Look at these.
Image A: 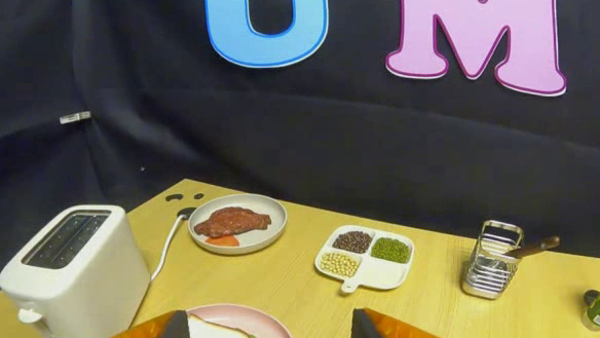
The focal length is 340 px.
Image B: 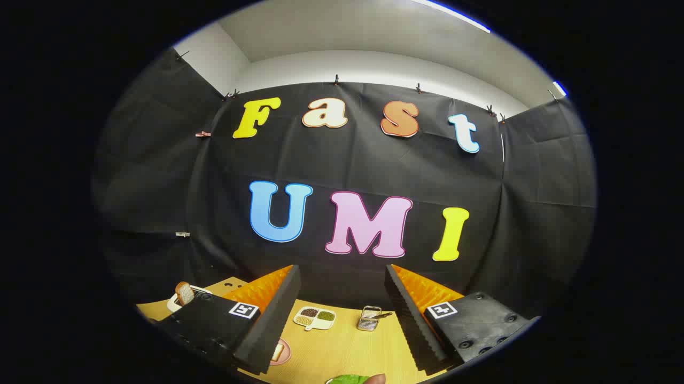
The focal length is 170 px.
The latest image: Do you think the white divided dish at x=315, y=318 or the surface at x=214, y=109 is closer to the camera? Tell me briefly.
The closer one is the white divided dish at x=315, y=318.
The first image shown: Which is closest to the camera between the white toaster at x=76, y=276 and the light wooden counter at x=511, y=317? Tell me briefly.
The white toaster.
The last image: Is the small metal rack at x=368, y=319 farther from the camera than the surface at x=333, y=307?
Nope.
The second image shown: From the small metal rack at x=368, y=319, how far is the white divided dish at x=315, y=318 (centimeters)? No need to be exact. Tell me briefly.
Straight line: 21 centimeters.
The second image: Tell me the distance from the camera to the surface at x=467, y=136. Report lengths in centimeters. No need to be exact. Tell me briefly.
Roughly 68 centimeters from the viewpoint.
